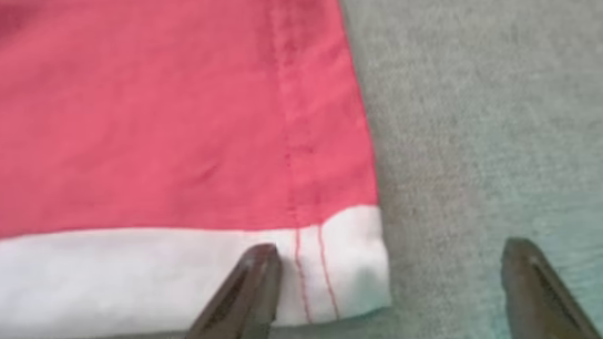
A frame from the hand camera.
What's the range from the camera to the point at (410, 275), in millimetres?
111 mm

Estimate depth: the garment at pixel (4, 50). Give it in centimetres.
13.9 cm

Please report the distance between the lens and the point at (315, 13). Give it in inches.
5.5 in

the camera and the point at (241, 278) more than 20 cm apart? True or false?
false

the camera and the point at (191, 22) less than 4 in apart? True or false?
false

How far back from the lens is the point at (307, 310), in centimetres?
10.5 cm

